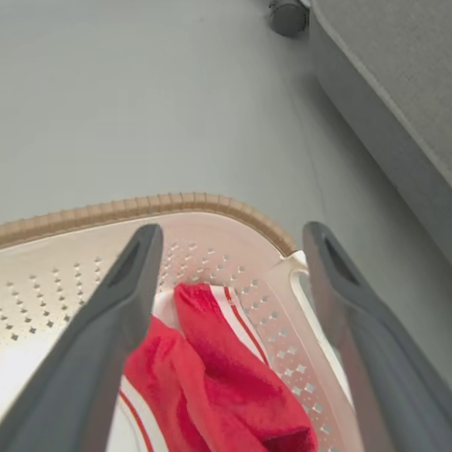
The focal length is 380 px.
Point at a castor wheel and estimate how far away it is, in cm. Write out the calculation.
Pixel: (289, 13)
Opposite edges: (271, 0), (302, 31)
Span in pixels = sqrt((302 - 271)**2 + (31 - 0)**2) = 44 px
Actual span ~ 6.6 cm
Distance from the camera = focal length * actual span / span in pixels = 380 * 6.6 / 44 = 57.0 cm
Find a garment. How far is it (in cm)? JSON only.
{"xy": [217, 415], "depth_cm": 19.5}
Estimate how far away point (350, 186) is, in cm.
48.7
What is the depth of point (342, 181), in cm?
48.8
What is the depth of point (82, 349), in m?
0.067
